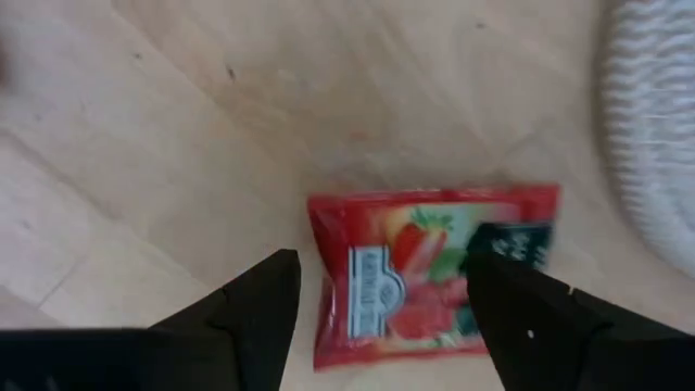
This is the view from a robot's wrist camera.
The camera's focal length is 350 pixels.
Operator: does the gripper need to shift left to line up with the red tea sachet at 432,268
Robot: No
